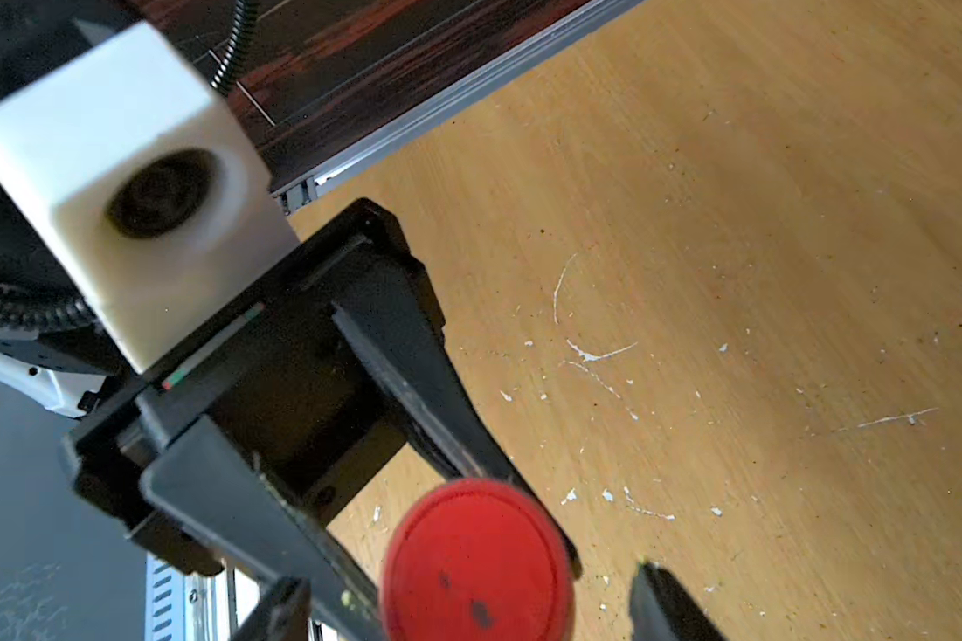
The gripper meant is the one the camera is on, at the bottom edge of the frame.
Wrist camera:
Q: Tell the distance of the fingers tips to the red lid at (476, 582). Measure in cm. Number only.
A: 0.6
